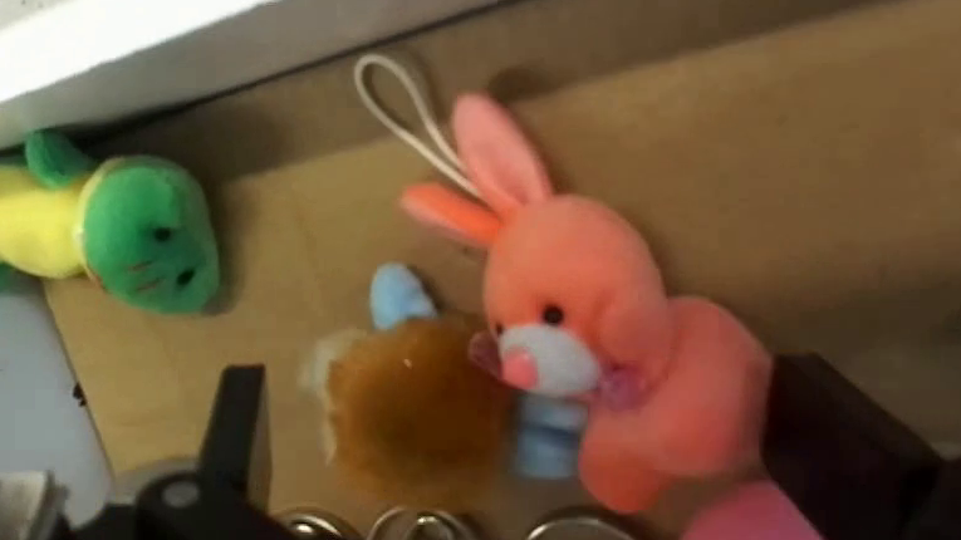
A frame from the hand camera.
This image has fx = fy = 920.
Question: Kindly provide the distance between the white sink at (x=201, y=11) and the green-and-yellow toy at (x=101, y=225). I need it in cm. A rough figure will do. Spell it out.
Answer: Eight centimetres.

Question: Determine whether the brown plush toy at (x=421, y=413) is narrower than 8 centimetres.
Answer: Yes.

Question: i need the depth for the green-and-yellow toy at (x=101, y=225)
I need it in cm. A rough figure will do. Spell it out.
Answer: Twenty-one centimetres.

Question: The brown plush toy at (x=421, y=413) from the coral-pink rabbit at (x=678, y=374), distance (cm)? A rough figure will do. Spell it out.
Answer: Six centimetres.

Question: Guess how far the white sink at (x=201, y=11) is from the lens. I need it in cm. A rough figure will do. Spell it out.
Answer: Fourteen centimetres.

